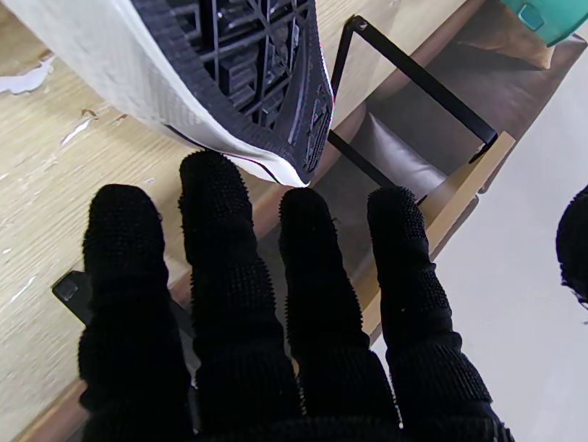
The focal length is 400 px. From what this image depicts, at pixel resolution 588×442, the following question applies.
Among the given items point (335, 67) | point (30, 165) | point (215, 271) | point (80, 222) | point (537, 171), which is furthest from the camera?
point (537, 171)

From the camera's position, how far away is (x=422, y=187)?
528 millimetres

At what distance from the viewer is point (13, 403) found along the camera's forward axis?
1.113 feet

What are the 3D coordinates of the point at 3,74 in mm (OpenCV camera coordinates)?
(-90, -46, 129)

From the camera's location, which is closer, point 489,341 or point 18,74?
point 18,74

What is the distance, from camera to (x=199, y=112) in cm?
9.2

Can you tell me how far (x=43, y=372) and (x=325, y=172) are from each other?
1.193 ft

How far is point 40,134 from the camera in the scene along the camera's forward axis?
0.520ft

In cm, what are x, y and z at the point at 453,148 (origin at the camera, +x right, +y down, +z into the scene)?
(23.3, -10.6, 55.3)

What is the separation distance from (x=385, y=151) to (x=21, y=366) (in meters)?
0.449

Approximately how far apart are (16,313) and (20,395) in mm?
143

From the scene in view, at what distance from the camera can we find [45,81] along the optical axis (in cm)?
14.3

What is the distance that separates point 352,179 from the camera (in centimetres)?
53.0

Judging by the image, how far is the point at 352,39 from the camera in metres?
0.345

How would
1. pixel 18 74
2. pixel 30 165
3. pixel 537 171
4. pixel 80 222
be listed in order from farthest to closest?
pixel 537 171
pixel 80 222
pixel 30 165
pixel 18 74

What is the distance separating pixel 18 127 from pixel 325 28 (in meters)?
0.216

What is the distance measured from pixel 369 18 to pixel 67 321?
34.7cm

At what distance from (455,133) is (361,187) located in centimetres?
17.2

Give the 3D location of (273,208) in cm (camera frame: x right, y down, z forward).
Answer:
(-2.5, -1.7, 50.4)

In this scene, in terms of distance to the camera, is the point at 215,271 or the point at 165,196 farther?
the point at 165,196

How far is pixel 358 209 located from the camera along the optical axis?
1.697 feet

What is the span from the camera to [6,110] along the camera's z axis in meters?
0.139

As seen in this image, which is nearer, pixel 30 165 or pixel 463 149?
pixel 30 165
